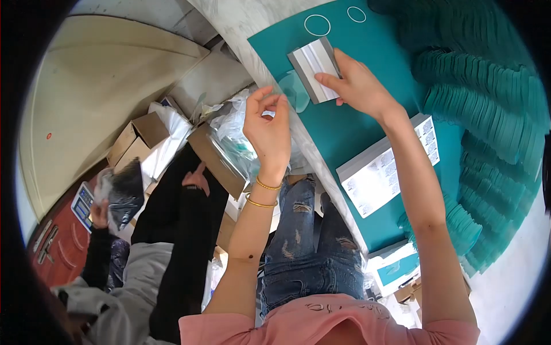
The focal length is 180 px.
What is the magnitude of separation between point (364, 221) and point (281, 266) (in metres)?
0.27

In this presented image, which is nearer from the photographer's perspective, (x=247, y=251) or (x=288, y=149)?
(x=288, y=149)

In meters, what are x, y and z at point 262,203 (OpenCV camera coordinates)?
(-0.040, 0.048, 0.288)

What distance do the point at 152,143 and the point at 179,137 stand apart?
0.21 meters

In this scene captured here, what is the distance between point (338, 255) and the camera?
1.796 feet

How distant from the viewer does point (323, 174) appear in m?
0.37

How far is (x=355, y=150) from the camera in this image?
0.35m

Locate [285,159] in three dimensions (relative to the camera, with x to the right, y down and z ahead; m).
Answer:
(-0.002, -0.022, 0.263)

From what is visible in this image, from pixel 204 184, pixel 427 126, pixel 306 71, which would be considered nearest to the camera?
pixel 306 71

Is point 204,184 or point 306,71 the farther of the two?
point 204,184

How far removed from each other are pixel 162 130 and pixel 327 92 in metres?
0.95

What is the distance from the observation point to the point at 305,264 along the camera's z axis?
1.505ft

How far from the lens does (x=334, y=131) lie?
12.61 inches

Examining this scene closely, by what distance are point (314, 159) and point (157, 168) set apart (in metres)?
1.09

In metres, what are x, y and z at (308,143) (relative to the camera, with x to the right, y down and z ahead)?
(0.041, -0.059, 0.334)

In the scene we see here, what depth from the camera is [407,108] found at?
1.029 ft

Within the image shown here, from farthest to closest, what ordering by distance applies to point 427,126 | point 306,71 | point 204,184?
point 204,184 → point 427,126 → point 306,71

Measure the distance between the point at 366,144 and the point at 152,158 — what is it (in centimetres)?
121.7

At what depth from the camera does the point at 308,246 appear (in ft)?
1.73

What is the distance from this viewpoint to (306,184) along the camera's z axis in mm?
724

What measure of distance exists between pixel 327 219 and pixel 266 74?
70.3 cm

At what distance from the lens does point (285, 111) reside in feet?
0.85
